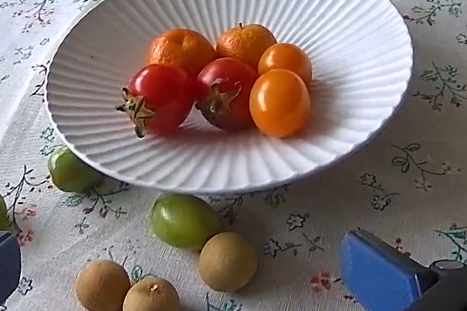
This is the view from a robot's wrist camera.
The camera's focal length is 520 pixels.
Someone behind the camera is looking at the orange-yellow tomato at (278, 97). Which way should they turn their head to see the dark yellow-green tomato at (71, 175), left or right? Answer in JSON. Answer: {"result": "left"}
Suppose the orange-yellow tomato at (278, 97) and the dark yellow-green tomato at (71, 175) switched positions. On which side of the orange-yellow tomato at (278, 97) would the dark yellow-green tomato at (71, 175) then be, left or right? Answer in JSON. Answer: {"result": "right"}
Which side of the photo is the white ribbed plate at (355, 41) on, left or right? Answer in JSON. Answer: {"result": "right"}
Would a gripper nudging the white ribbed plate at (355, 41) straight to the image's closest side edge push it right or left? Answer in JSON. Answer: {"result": "right"}
